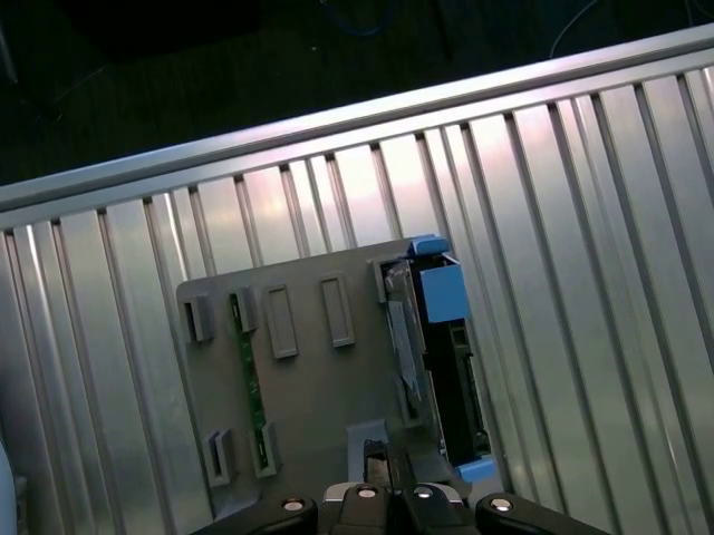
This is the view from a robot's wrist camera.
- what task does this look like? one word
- Assembly
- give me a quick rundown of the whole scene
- A grey plate with raised slots sits on a ribbed metal surface, holding a thin green board and a bulkier black and silver part with blue pieces. The dark gripper comes in from the bottom edge over the plate. Beyond the metal surface it's dark, with a few cables faintly visible.
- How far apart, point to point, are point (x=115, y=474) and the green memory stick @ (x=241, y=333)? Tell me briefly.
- The real-world distance between point (x=115, y=474) and the green memory stick @ (x=241, y=333) is approximately 6.3 in.
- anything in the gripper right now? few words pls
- Can't tell, the fingertips overlap the plate
